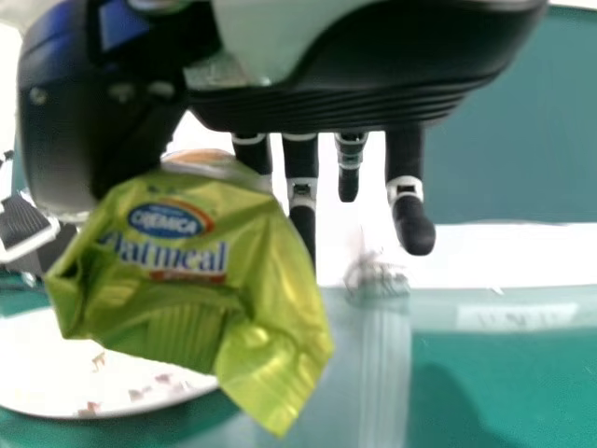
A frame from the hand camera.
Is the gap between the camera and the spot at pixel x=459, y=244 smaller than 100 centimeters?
yep
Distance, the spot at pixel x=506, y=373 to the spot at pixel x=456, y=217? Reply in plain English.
Straight-line distance, the spot at pixel x=506, y=373 to the spot at pixel x=456, y=217: 43.0 centimeters.
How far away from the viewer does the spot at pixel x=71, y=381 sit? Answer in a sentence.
The range from the camera to the spot at pixel x=71, y=381 is 20.1 centimeters.
